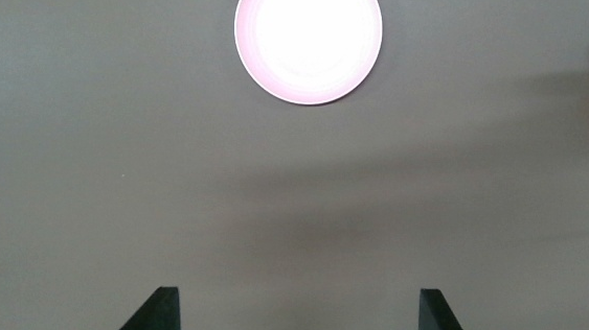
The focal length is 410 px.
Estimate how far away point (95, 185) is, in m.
0.61
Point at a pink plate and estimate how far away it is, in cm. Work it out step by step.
Pixel: (308, 15)
Endpoints: (234, 28), (381, 28)
Apparent size = 381 - 234 = 147 px
Physical size ≈ 19.6 cm
Distance = focal length × physical size / apparent size = 410 × 19.6 / 147 = 54.7 cm
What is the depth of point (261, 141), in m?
0.59
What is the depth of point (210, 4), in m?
0.56
